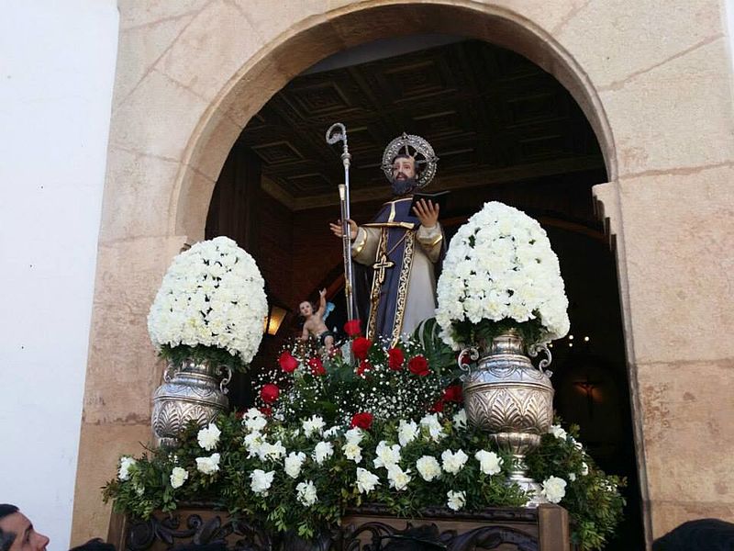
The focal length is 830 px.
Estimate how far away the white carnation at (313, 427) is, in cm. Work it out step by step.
Endpoints: (302, 425), (325, 425)
True size ≈ 9.7 cm
Size in pixels = 325 - 302 = 23 px
Distance from the camera = focal length · true size / size in pixels = 830 · 9.7 / 23 = 350.0 cm
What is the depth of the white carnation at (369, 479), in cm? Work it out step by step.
Endpoints: (362, 467), (362, 493)
True size ≈ 9.4 cm
Size in pixels = 493 - 467 = 26 px
Distance from the camera = focal length · true size / size in pixels = 830 · 9.4 / 26 = 300.1 cm
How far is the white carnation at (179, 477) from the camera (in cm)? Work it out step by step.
Endpoints: (176, 466), (176, 489)
True size ≈ 9.4 cm
Size in pixels = 489 - 466 = 23 px
Distance from the camera = focal length · true size / size in pixels = 830 · 9.4 / 23 = 339.2 cm
